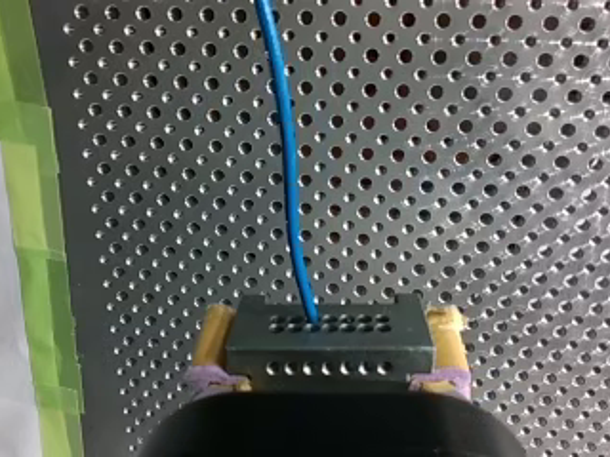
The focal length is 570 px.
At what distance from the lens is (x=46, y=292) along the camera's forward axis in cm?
45.0

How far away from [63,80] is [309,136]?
6.46 inches

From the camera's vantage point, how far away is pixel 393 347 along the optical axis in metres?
0.11

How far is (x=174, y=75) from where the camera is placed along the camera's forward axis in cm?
37.0

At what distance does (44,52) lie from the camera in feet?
1.24

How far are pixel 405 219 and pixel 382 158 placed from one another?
1.76 inches

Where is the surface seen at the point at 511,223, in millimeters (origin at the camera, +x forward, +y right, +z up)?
(373, 136, 3)

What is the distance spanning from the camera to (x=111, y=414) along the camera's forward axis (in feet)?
1.60

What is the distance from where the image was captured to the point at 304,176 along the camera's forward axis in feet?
1.27

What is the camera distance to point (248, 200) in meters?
0.40

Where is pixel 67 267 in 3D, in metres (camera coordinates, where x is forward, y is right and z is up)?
(0.438, -0.178, -0.030)

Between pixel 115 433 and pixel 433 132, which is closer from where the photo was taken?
pixel 433 132

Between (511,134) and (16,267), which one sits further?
(16,267)

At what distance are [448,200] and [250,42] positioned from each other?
0.16 m

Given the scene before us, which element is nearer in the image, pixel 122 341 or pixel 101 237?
pixel 101 237

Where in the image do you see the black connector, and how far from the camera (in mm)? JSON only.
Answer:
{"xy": [328, 351], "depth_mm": 111}

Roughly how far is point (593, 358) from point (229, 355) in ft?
1.20

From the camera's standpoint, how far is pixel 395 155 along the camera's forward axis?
0.37m
